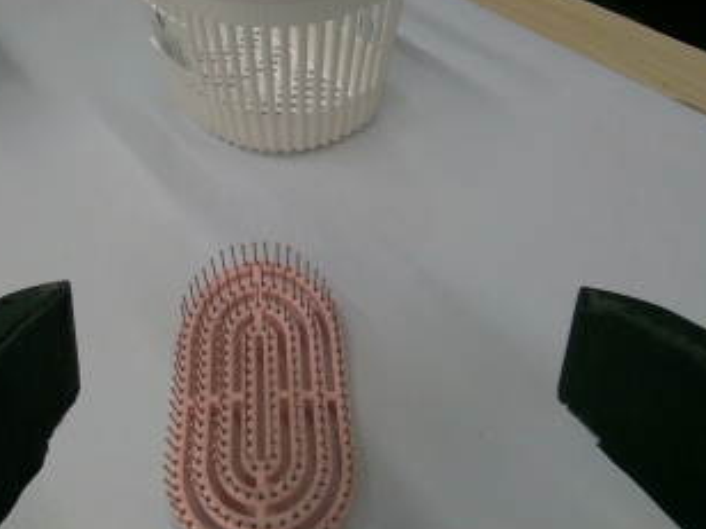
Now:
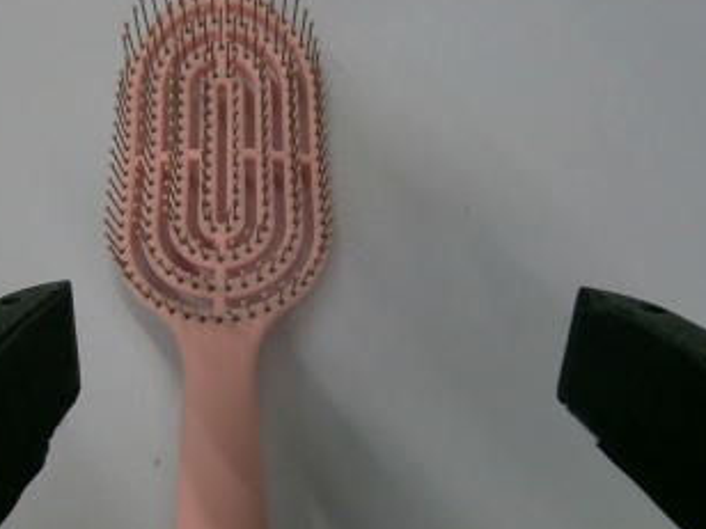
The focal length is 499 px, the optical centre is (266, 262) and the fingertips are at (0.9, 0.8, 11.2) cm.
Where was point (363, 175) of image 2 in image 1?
[382, 406]
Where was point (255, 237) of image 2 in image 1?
[290, 473]
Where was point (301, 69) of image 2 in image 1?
[323, 318]
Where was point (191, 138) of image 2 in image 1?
[234, 382]
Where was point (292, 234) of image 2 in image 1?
[322, 470]
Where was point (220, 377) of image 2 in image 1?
out of view
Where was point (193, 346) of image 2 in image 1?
out of view
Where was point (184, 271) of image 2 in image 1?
[230, 509]
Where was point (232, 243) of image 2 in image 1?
[271, 481]
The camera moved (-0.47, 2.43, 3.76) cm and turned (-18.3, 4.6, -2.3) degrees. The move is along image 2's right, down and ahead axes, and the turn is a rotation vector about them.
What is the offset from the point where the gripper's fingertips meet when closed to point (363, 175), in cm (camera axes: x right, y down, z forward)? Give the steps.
In image 1: (382, 406)
Lens distortion: small
With the camera's turn undone = (382, 406) rotated by (18.3, -4.6, 2.3) degrees = (334, 245)
Shift in y = 245 - 175 = 70 px
Pixels from centre = 245 - 262 = -17 px
Depth = (focal length × move down - pixels from centre × move ahead) / shift = (499 × 2.43 - (-17) × 3.76) / 70 = (1212.57 - (-63.92)) / 70 = 1276.49 / 70 = 18.2 cm
Right of the camera = (x - centre x) × depth / focal length = (363 - 266) × 18.2 / 499 = 3.5 cm
Down from the camera = (y - centre y) × depth / focal length = (175 - 262) × 18.2 / 499 = -3.2 cm
Offset = (right, down, depth) - fingertips = (3.5, -3.2, 18.2) - (0.9, 0.8, 11.2) = (2.6, -4.0, 7.0) cm
Would closing now pinch that exact spot? no
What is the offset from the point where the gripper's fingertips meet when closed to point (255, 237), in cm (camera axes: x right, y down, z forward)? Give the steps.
In image 1: (290, 473)
Lens distortion: small
With the camera's turn undone = (290, 473) rotated by (18.3, -4.6, 2.3) degrees = (245, 302)
Shift in y = 302 - 237 = 65 px
Pixels from centre = 302 - 262 = 40 px
Depth = (focal length × move down - pixels from centre × move ahead) / shift = (499 × 2.43 - 40 × 3.76) / 65 = (1212.57 - 150.4) / 65 = 1062.17 / 65 = 16.3 cm
Right of the camera = (x - centre x) × depth / focal length = (255 - 266) × 16.3 / 499 = -0.4 cm
Down from the camera = (y - centre y) × depth / focal length = (237 - 262) × 16.3 / 499 = -0.8 cm
Offset = (right, down, depth) - fingertips = (-0.4, -0.8, 16.3) - (0.9, 0.8, 11.2) = (-1.3, -1.6, 5.1) cm
Would closing now pinch that exact spot? no
